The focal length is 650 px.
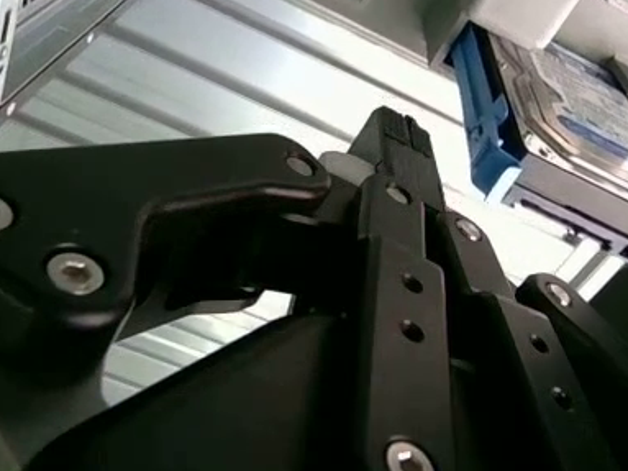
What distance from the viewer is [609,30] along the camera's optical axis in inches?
12.50

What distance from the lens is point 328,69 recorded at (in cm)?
35.7

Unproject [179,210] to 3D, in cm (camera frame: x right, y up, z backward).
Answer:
(-1.9, 0.4, -9.3)

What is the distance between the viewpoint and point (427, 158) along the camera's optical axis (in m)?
0.151

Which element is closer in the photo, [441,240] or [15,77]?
[441,240]

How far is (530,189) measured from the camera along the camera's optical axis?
0.694 feet

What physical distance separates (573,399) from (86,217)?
6.7 centimetres

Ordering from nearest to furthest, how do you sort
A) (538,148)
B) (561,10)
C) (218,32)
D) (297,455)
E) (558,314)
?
1. (297,455)
2. (558,314)
3. (561,10)
4. (538,148)
5. (218,32)

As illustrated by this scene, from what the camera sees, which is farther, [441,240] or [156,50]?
[156,50]

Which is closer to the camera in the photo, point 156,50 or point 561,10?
point 561,10

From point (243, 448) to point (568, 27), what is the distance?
314mm

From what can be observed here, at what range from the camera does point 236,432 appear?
7.0cm

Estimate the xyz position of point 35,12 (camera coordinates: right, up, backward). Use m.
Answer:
(-0.103, 0.083, -0.241)

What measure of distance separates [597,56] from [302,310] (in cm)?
28.3

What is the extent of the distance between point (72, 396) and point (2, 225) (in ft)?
0.068

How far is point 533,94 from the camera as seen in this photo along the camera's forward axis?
9.55 inches

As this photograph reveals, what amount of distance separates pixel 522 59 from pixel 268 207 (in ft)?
0.660

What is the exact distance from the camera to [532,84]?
0.250 m

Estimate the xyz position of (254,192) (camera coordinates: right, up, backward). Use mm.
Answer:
(-9, 7, -105)

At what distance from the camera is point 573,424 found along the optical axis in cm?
8.1

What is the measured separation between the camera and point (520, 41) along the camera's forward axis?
0.193 metres

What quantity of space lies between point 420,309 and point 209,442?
3.6 centimetres

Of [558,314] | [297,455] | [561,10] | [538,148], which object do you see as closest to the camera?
[297,455]
